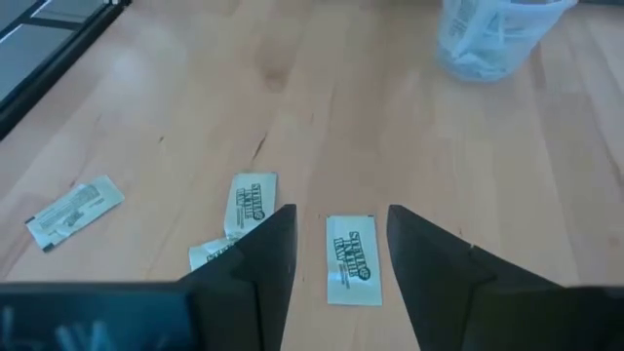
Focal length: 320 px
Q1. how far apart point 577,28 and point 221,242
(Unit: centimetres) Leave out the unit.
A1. 43.7

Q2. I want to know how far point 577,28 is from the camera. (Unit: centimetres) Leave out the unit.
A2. 35.2

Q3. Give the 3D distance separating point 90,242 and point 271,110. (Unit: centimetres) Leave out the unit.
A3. 17.6

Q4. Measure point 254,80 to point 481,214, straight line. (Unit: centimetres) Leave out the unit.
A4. 23.4

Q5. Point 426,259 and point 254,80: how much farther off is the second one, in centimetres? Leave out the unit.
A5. 23.7

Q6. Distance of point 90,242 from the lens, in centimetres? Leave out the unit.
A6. 22.7

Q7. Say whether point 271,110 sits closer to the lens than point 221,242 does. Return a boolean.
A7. false

